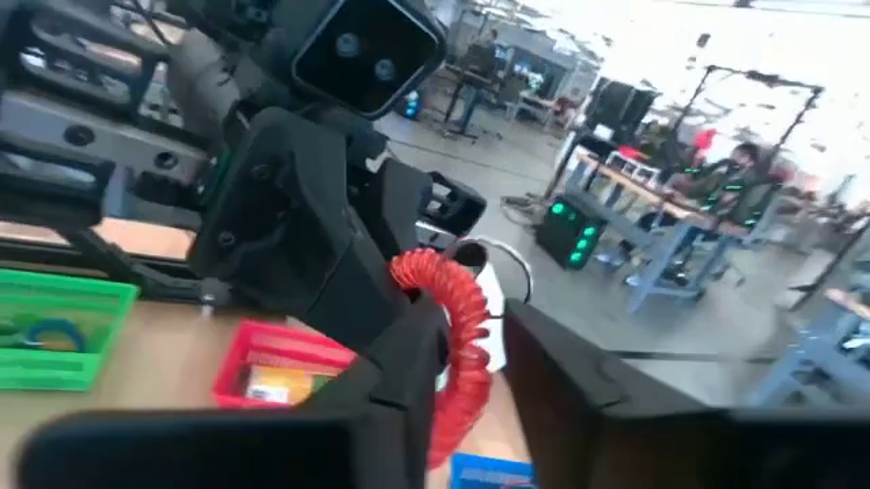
[INFO] sideways and up-down end effector shift to the clamped coil at (456,338): 5 millimeters to the left / 4 millimeters down
